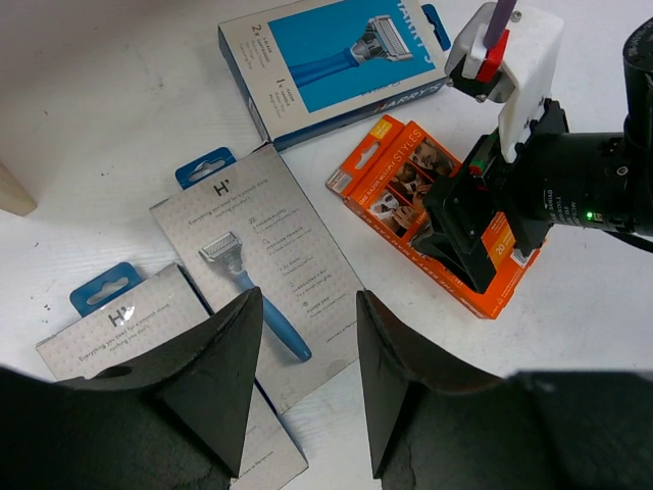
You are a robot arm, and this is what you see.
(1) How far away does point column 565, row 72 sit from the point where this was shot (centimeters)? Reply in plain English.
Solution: It's 44.5cm away.
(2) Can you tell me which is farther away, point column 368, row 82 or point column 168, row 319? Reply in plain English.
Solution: Looks like point column 368, row 82.
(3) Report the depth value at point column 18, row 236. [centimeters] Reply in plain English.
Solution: Roughly 31.5cm.
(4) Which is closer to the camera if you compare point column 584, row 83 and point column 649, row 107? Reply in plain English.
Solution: Point column 649, row 107 is closer.
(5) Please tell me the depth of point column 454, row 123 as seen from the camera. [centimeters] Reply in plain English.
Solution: It's about 40.8cm away.
